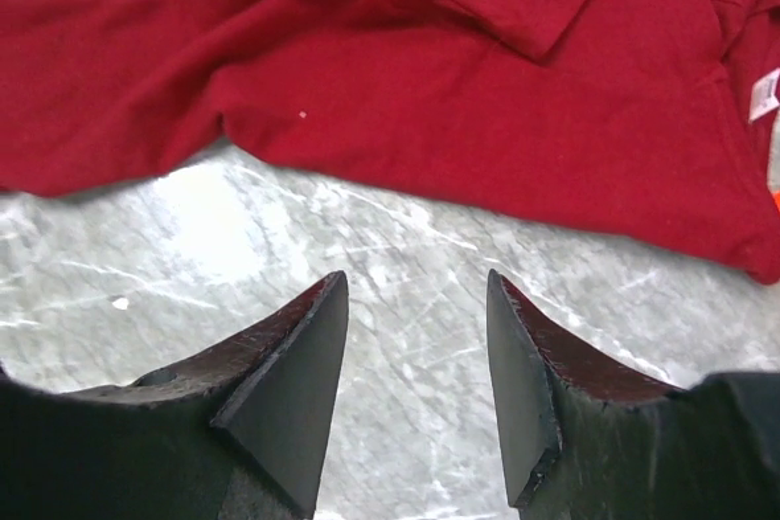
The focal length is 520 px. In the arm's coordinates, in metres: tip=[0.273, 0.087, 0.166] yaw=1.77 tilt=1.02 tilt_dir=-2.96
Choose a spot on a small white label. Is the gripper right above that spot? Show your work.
Small white label: at (766, 93)
Going straight down, the gripper lands at: (416, 292)
Error right in the image: about 0.211 m
Error up in the image: about 0.121 m
Image right, in the arm's axes = (cos(yaw), sin(yaw)) = (cos(1.77), sin(1.77)) = (-0.198, 0.980)
Image up, in the arm's axes = (-sin(yaw), cos(yaw)) = (-0.980, -0.198)
Move = error right * image right + error up * image up = 0.211 * (-0.198, 0.980) + 0.121 * (-0.980, -0.198) = (-0.160, 0.183) m
Goal = tip + move = (0.273, 0.087) + (-0.160, 0.183) = (0.113, 0.270) m
Length of the move = sqrt((-0.160)^2 + 0.183^2) = 0.243 m
Lined up (within 0.02 m)? 0.243 >= 0.02, so no
